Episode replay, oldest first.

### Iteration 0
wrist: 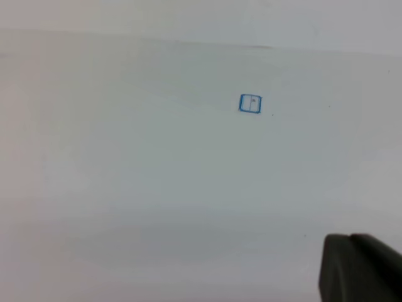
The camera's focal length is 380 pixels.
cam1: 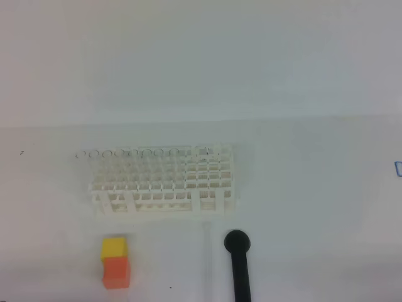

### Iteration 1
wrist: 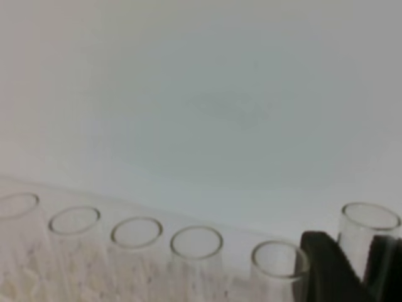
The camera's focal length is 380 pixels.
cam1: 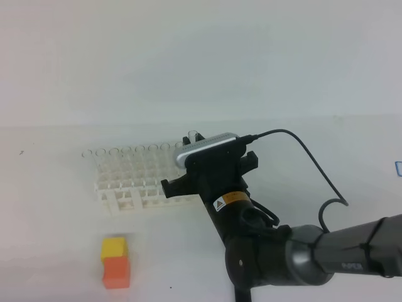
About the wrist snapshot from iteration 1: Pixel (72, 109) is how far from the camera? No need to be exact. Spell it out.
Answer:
Sixteen inches.
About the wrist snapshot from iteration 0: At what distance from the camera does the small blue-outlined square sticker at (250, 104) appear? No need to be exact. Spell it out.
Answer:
Nineteen inches.
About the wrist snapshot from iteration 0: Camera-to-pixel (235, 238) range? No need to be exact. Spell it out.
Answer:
Thirteen inches.
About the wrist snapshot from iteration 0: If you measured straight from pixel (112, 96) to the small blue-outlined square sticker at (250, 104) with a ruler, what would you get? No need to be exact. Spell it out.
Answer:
Seven inches.
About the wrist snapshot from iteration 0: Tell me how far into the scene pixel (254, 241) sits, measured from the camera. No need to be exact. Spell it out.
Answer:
Thirteen inches.
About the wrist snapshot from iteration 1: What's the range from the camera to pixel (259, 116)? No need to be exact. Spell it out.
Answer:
Thirteen inches.
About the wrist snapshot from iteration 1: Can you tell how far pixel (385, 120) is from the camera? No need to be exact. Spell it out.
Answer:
Twelve inches.
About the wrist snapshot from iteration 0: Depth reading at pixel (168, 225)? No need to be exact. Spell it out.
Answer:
Thirteen inches.
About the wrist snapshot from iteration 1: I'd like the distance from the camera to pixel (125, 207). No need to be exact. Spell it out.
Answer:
Sixteen inches.
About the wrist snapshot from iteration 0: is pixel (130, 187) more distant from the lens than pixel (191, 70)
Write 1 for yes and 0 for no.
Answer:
0
